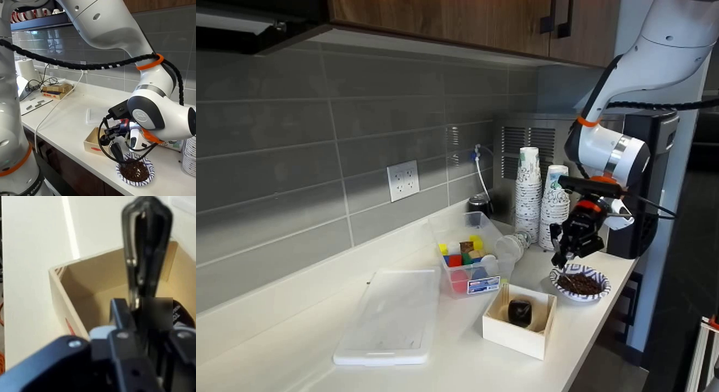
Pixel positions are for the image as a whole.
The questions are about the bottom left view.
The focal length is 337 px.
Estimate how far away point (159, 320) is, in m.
0.143
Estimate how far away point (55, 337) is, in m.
0.334
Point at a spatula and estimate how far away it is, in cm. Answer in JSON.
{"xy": [150, 246], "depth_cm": 14.3}
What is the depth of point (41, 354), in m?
0.114
